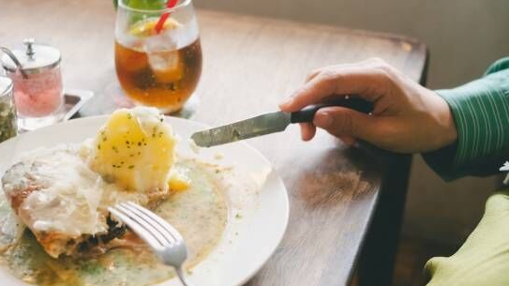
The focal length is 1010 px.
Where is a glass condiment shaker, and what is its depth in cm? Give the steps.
Pixel: (36, 83)
Edges: (30, 38), (41, 126)
Span in the image = √((41 − 30)² + (126 − 38)²) = 89 px
Actual span ≈ 8.6 cm
Depth = focal length × actual span / span in the image = 1010 × 8.6 / 89 = 97.6 cm
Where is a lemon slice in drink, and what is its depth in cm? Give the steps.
Pixel: (151, 27)
Edges: (130, 30), (180, 23)
Span in the image = √((180 − 130)² + (30 − 23)²) = 50 px
Actual span ≈ 4.9 cm
Depth = focal length × actual span / span in the image = 1010 × 4.9 / 50 = 99.0 cm
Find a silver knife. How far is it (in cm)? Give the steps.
Pixel: (271, 123)
Edges: (190, 138), (370, 102)
Span in the image = √((370 − 190)² + (138 − 102)²) = 184 px
Actual span ≈ 17.1 cm
Depth = focal length × actual span / span in the image = 1010 × 17.1 / 184 = 93.9 cm
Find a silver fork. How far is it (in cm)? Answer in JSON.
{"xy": [159, 241], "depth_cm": 79.9}
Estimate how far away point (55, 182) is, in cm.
82.7
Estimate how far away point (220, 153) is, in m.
0.934
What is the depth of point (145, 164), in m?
0.875
